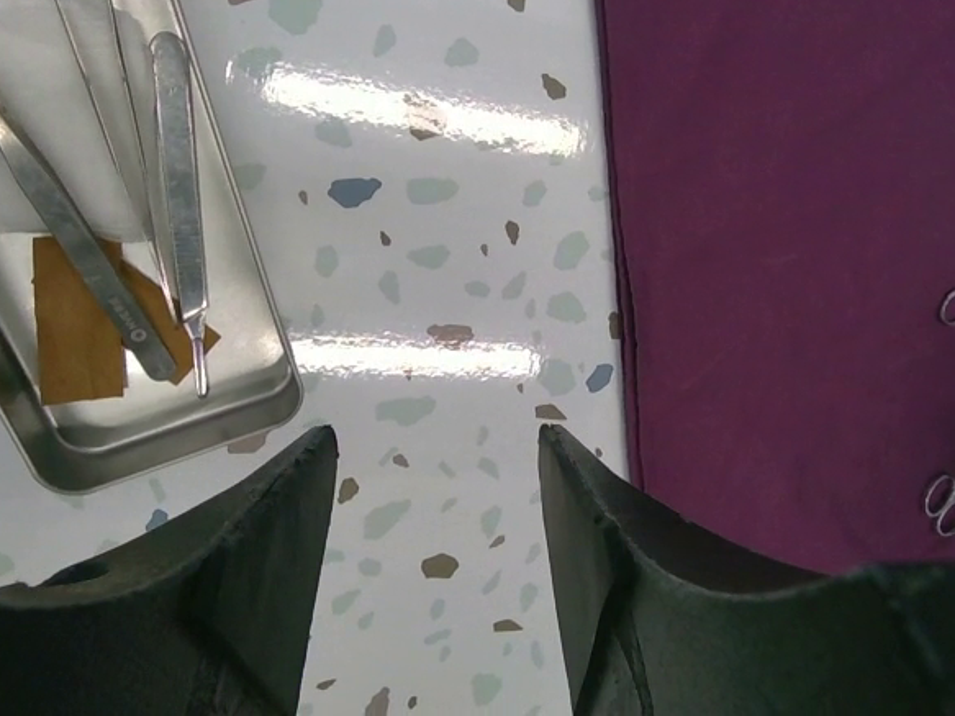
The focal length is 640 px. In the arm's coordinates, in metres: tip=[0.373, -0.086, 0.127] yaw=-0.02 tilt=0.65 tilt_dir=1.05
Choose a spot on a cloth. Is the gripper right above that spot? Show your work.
Cloth: at (796, 76)
Spot straight below the gripper: (349, 312)
Gap right in the picture ~ 0.212 m
Gap up in the picture ~ 0.096 m
Picture right, in the arm's axes = (cos(yaw), sin(yaw)) = (cos(-0.02), sin(-0.02)) = (1.000, -0.020)
Picture up, in the arm's axes = (-sin(yaw), cos(yaw)) = (0.020, 1.000)
Move = gap right * picture right + gap up * picture up = 0.212 * (1.000, -0.020) + 0.096 * (0.020, 1.000) = (0.214, 0.092) m
Goal = tip + move = (0.373, -0.086) + (0.214, 0.092) = (0.587, 0.006) m
Length of the move = sqrt(0.214**2 + 0.092**2) = 0.233 m
Lined up (within 0.02 m)? 0.233 >= 0.02, so no
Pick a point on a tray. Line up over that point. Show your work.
Tray: at (79, 446)
Spot straight below the gripper: (349, 312)
Gap right in the picture ~ -0.099 m
Gap up in the picture ~ -0.041 m
Picture right, in the arm's axes = (cos(yaw), sin(yaw)) = (cos(-0.02), sin(-0.02)) = (1.000, -0.020)
Picture up, in the arm's axes = (-sin(yaw), cos(yaw)) = (0.020, 1.000)
Move = gap right * picture right + gap up * picture up = -0.099 * (1.000, -0.020) + (-0.041) * (0.020, 1.000) = (-0.100, -0.039) m
Goal = tip + move = (0.373, -0.086) + (-0.100, -0.039) = (0.273, -0.125) m
Length of the move = sqrt((-0.100)**2 + (-0.039)**2) = 0.107 m
Lined up before moving (within 0.02 m)? 0.107 >= 0.02, so no
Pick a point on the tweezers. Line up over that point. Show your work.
Tweezers: at (35, 176)
Spot straight below the gripper: (349, 312)
Gap right in the picture ~ -0.095 m
Gap up in the picture ~ 0.054 m
Picture right, in the arm's axes = (cos(yaw), sin(yaw)) = (cos(-0.02), sin(-0.02)) = (1.000, -0.020)
Picture up, in the arm's axes = (-sin(yaw), cos(yaw)) = (0.020, 1.000)
Move = gap right * picture right + gap up * picture up = -0.095 * (1.000, -0.020) + 0.054 * (0.020, 1.000) = (-0.094, 0.056) m
Goal = tip + move = (0.373, -0.086) + (-0.094, 0.056) = (0.279, -0.030) m
Length of the move = sqrt((-0.094)**2 + 0.056**2) = 0.109 m
Lined up before moving (within 0.02 m)? 0.109 >= 0.02, so no
